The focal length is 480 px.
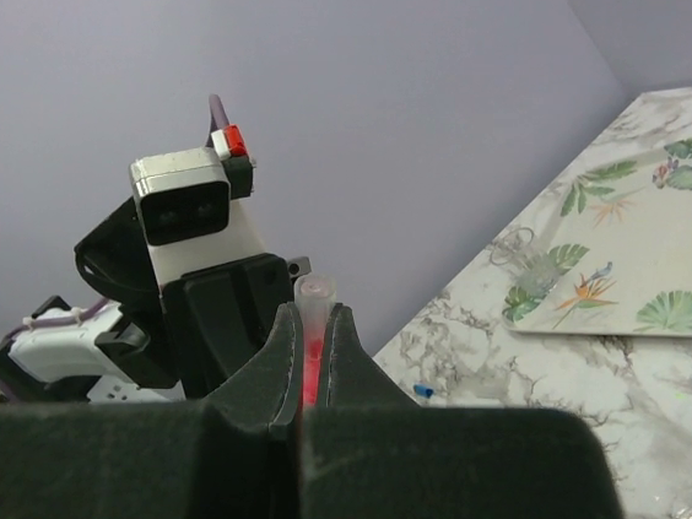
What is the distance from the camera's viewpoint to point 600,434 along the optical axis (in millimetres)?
432

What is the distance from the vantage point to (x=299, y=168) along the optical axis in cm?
75.6

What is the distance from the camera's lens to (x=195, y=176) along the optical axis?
0.216 meters

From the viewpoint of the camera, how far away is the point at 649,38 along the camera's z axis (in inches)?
28.34

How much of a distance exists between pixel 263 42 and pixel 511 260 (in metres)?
0.491

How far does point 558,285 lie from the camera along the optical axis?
0.602 m

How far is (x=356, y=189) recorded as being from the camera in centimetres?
78.2

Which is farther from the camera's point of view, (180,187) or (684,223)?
(684,223)

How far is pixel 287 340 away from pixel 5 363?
0.498m

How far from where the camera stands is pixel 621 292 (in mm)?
521

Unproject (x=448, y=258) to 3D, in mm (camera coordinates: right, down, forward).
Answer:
(178, -2, 843)

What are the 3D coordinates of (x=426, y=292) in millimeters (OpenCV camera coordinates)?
(141, 58, 848)

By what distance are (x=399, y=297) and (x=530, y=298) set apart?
0.263 m

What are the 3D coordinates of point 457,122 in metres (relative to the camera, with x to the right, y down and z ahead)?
(0.183, -0.226, 0.792)

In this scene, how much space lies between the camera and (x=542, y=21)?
0.784 metres

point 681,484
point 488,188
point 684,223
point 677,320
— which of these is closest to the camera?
point 681,484

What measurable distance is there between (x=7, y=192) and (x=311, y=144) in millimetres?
443

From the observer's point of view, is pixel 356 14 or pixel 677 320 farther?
pixel 356 14

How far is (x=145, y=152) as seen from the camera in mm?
700

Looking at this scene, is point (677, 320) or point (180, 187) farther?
point (677, 320)

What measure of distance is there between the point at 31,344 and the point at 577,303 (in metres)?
0.582

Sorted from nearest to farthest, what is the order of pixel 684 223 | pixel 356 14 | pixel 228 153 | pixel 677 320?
pixel 228 153 < pixel 677 320 < pixel 684 223 < pixel 356 14

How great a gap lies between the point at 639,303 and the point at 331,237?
1.470ft
